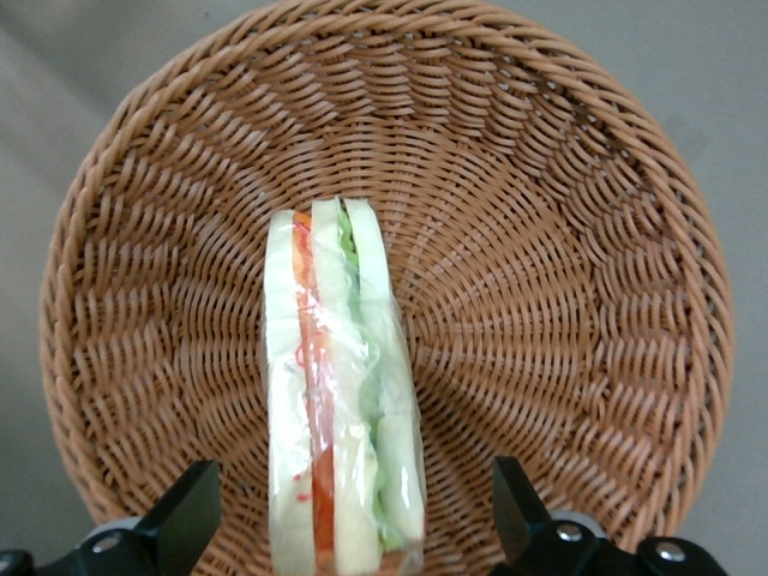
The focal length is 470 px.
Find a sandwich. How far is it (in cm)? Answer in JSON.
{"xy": [345, 397], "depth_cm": 14.9}
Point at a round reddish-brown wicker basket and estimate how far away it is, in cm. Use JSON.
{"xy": [576, 240], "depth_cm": 22.4}
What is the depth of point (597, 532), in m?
0.107
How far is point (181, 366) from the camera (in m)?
0.245
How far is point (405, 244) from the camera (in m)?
0.232
